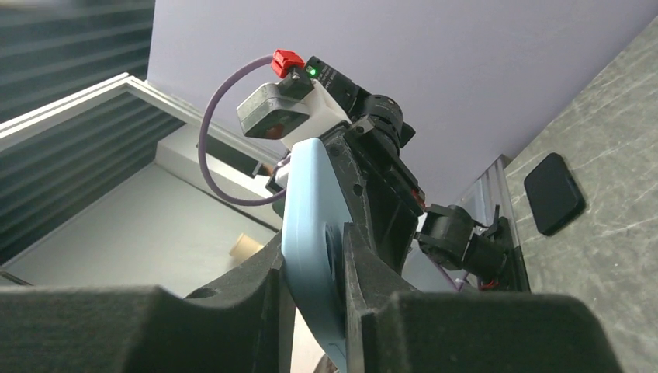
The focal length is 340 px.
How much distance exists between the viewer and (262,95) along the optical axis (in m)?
0.241

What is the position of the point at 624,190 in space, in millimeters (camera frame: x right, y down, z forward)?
(354, 7, 408)

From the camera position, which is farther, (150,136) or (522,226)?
(150,136)

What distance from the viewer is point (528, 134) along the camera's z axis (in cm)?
70.6

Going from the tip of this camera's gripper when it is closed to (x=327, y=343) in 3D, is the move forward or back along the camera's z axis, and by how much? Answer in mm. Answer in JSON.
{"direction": "back", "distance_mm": 37}

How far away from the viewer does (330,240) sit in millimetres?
110

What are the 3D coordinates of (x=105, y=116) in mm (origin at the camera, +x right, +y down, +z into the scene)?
(-1794, -537, 2610)

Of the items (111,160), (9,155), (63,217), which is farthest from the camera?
(111,160)

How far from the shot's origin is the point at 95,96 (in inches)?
31.23

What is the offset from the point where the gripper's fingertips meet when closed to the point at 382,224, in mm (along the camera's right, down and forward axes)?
(42, 11, 109)

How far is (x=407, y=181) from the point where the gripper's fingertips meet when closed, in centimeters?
14.2

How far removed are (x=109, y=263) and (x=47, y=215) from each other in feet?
1.856

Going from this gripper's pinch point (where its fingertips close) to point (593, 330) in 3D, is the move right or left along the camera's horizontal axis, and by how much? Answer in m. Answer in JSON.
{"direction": "right", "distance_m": 0.030}

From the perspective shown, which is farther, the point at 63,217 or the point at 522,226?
the point at 63,217

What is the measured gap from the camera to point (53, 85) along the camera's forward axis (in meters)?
2.093

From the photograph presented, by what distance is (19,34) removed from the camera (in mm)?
1761

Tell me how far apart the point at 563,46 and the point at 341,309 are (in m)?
0.706

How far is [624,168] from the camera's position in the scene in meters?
0.424

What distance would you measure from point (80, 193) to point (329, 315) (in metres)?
3.371

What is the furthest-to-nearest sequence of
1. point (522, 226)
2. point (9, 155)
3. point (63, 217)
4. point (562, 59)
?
1. point (63, 217)
2. point (9, 155)
3. point (562, 59)
4. point (522, 226)

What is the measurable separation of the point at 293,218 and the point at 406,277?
34.72 inches

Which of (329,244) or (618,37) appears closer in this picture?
(329,244)

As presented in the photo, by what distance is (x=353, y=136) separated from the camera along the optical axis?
0.841ft

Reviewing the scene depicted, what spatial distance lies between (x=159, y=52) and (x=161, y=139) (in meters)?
3.014

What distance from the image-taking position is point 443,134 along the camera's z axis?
29.92 inches

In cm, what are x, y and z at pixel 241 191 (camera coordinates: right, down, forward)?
(-97.8, 6.9, 352.4)

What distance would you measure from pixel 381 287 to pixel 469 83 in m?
0.697
